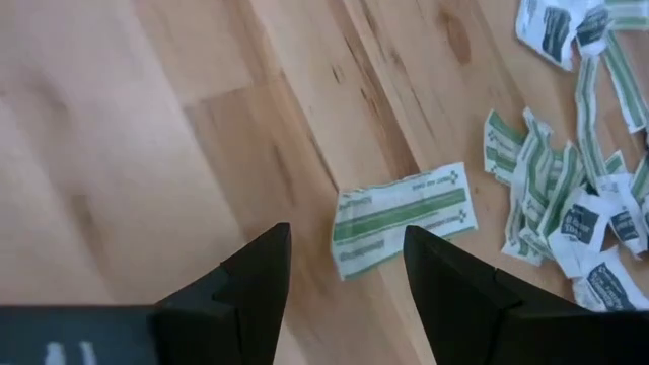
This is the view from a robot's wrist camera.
In a left-right mirrored copy of the photo, which side of the small white packet at (575, 239) is the green-striped strip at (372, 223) on, left or right?
=> right
To hold on to the small white packet at (575, 239) for as long as possible while panning, which way should the camera go, right or left?
=> right
